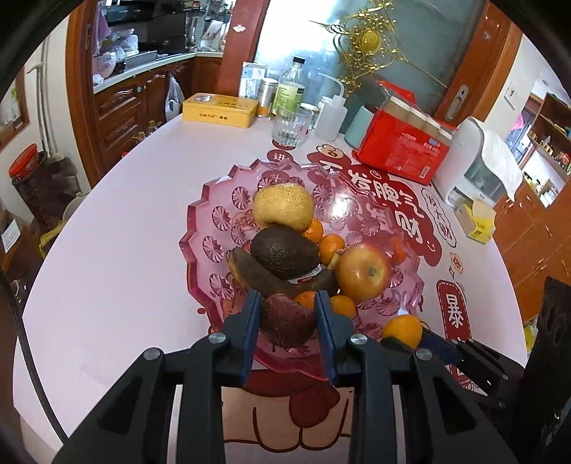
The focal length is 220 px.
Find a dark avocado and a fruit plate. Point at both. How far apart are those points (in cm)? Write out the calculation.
Dark avocado: pixel (280, 248), depth: about 22.6 cm
Fruit plate: pixel (221, 223), depth: about 24.2 cm
Offset in the image plane: about 7.4 cm
Depth offset = 24.2 - 22.6 = 1.6 cm
Straight-line distance = sqrt(offset in the image plane^2 + depth offset^2) = sqrt(7.4^2 + 1.6^2) = 7.6 cm
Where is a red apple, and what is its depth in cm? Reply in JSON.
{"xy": [363, 268], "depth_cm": 21.6}
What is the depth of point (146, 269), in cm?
22.7
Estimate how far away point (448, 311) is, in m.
0.304
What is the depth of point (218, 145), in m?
0.414
